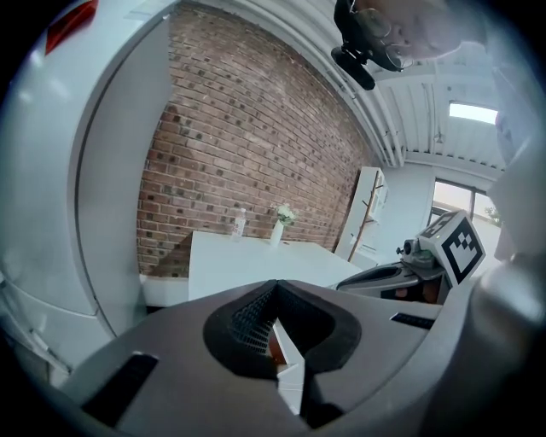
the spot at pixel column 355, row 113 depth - 129.0cm.
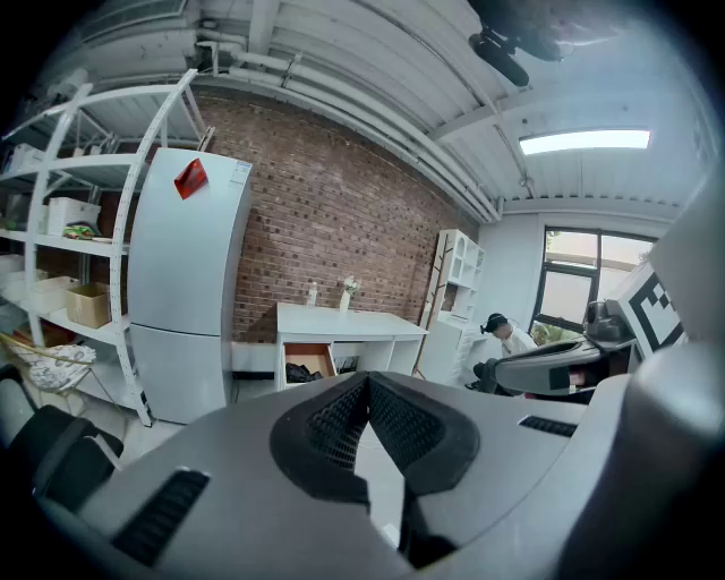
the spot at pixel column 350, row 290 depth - 145.9cm.
